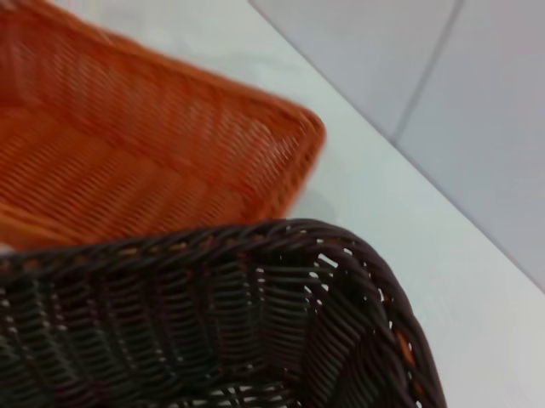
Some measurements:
How much distance separates the camera from the orange basket seen at (129, 153), in cm? Roughly is fine. Reply in plain English.
Answer:
47 centimetres from the camera.
how far apart the spot at pixel (103, 152) and the orange basket seen at (129, 153)
Answer in cm. Roughly is fine. Reply in plain English.
Answer:
2 centimetres or so.
The spot at pixel (341, 172): less than 80 centimetres from camera? True or false?
Answer:
True.
What's the distance from my viewpoint to the spot at pixel (453, 49), in cm? Roughly is fine. Reply in plain English.
Answer:
Maybe 49 centimetres.
Please tell me the depth of the spot at pixel (417, 64) as seen from the camera. Answer in cm. Roughly is fine. Reply in plain English.
Answer:
The camera is 52 centimetres from the spot at pixel (417, 64).
Tell me how far into the scene the spot at pixel (436, 337) sits, measured from the camera. Answer in cm. Roughly is fine. Reply in plain English.
Answer:
41 centimetres.
